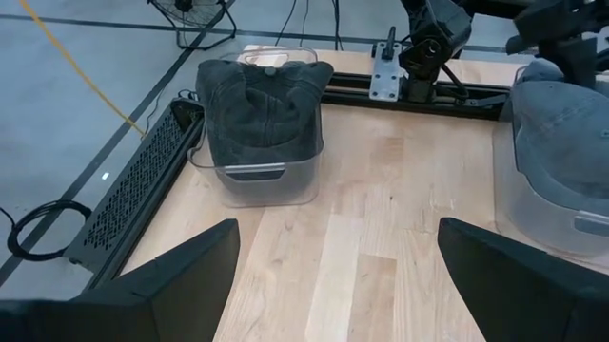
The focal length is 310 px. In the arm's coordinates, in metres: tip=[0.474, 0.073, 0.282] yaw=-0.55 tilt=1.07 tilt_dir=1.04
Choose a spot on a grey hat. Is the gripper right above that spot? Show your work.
Grey hat: at (561, 133)
Where the gripper would land: below the image
Gap right in the image: about 0.274 m
Gap up in the image: about 0.206 m
Image right, in the arm's axes = (cos(yaw), sin(yaw)) = (cos(-0.55), sin(-0.55)) = (0.853, -0.523)
Image up, in the arm's axes = (-sin(yaw), cos(yaw)) = (0.523, 0.853)
Move = gap right * image right + gap up * image up = 0.274 * (0.853, -0.523) + 0.206 * (0.523, 0.853) = (0.341, 0.032) m
Target = tip + move = (0.474, 0.073) + (0.341, 0.032) = (0.815, 0.105) m
Length of the move = sqrt(0.341^2 + 0.032^2) = 0.342 m
Lined up (within 0.02 m)? 0.342 >= 0.02, so no
